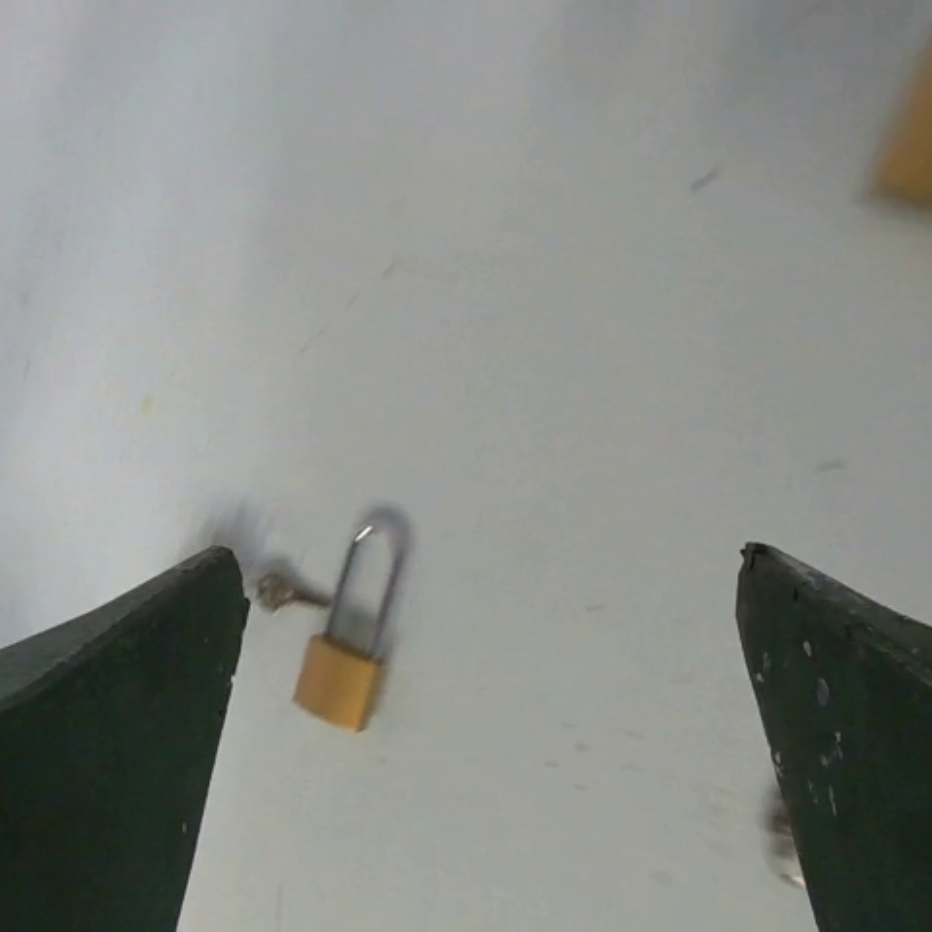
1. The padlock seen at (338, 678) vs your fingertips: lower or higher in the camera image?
lower
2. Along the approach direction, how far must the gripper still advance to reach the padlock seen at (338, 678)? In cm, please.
about 5.0cm
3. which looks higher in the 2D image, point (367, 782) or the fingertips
the fingertips
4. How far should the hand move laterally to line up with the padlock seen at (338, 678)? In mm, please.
54mm to the left
